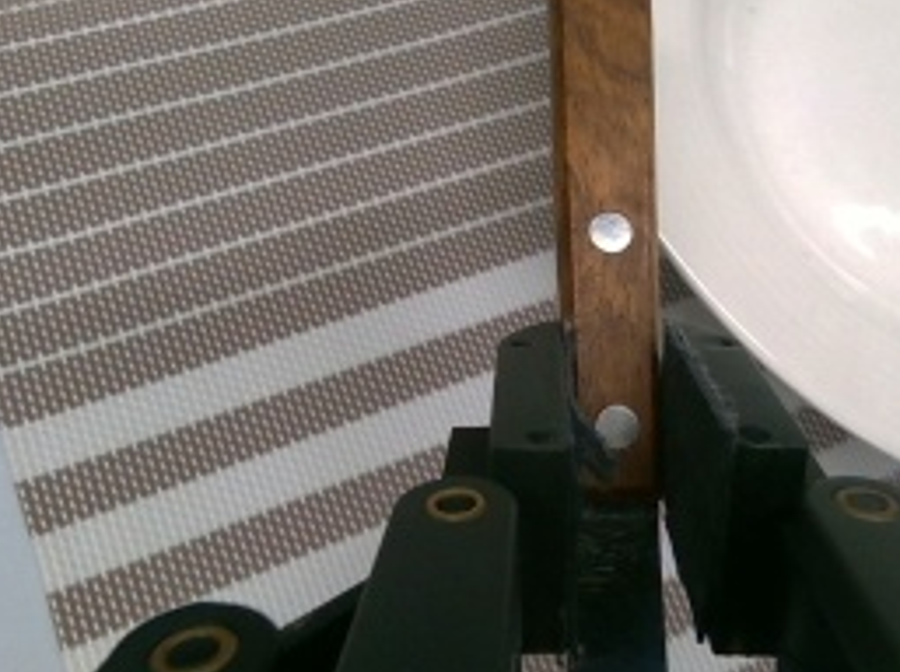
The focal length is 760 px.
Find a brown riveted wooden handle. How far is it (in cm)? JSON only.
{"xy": [604, 120], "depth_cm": 10.0}
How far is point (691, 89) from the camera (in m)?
0.168
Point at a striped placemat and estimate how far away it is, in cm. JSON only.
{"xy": [232, 134], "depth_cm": 17.9}
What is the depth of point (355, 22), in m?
0.192
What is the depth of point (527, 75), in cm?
19.5
